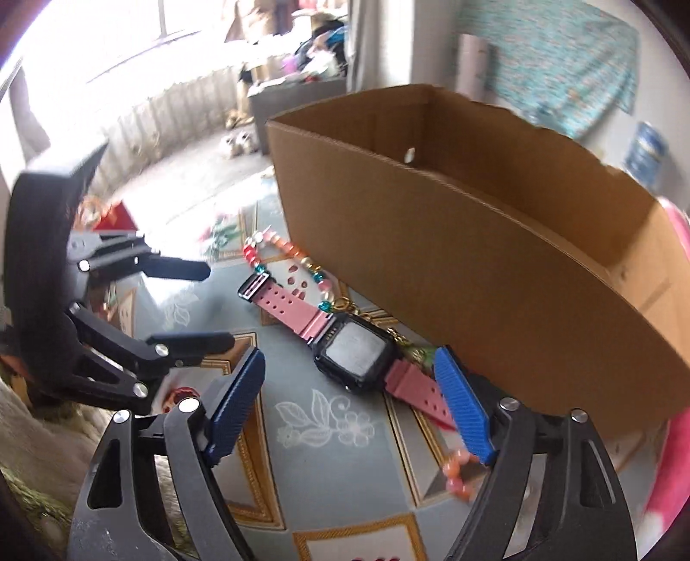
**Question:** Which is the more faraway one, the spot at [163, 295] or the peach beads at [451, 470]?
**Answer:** the spot at [163, 295]

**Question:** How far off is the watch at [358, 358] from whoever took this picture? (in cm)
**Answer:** approximately 13.4 cm

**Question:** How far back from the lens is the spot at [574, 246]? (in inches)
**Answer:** approximately 8.2 in

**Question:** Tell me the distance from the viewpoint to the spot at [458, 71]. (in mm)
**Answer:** approximately 1262 mm

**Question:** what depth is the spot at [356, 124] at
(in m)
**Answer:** approximately 0.202 m

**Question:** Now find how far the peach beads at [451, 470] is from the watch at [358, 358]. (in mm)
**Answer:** approximately 81 mm

